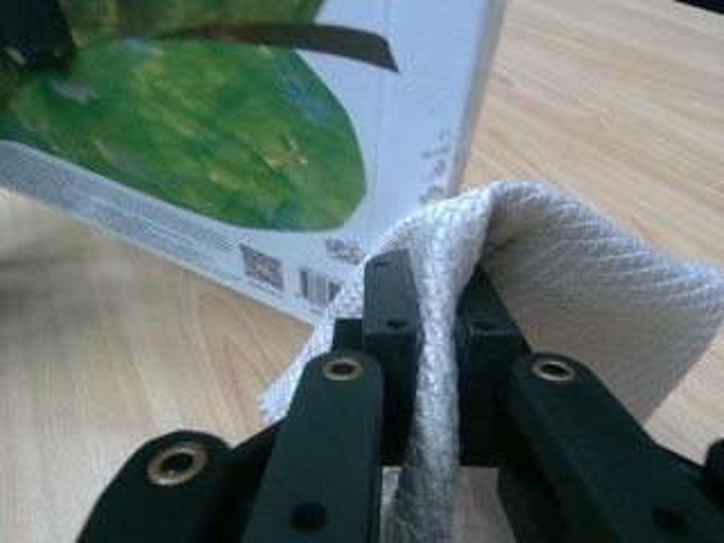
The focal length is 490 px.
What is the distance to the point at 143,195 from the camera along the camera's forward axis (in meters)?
0.157

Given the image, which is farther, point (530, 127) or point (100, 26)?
point (530, 127)

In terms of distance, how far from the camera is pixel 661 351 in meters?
0.124

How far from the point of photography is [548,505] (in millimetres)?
64

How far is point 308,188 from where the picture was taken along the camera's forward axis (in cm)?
12.8

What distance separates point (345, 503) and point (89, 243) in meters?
0.333

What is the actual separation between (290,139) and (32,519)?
0.209 metres

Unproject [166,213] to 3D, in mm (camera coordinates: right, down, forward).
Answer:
(-63, -19, 159)

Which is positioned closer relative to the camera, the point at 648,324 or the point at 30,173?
the point at 648,324

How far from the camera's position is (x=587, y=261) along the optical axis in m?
0.097

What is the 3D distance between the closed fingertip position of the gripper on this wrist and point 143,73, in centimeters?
8.7

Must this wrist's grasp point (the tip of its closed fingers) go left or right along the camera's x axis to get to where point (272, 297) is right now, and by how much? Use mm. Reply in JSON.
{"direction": "left", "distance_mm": 40}

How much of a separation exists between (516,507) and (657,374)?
8.5cm

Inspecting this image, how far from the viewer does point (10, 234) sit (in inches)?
13.65

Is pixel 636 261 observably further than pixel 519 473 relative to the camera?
Yes

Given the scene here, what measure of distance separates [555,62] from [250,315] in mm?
318

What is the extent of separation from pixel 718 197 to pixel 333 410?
11.97 inches

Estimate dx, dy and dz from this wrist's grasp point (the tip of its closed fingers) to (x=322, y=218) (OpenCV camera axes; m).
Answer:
(-0.021, -0.021, 0.021)

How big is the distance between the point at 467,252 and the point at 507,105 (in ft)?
1.035

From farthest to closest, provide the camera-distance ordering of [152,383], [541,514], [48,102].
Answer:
[152,383] > [48,102] > [541,514]

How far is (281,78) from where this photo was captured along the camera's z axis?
10.9cm

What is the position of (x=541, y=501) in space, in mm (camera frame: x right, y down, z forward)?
(24, 31, 66)

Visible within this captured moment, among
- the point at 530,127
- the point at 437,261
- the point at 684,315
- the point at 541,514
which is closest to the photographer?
the point at 541,514

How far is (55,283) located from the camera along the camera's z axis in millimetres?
307

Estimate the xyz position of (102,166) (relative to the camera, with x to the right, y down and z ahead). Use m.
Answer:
(-0.082, -0.033, 0.156)

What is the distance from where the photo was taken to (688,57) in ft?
1.222

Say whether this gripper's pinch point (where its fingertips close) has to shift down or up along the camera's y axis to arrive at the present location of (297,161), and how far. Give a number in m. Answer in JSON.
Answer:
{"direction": "up", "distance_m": 0.034}
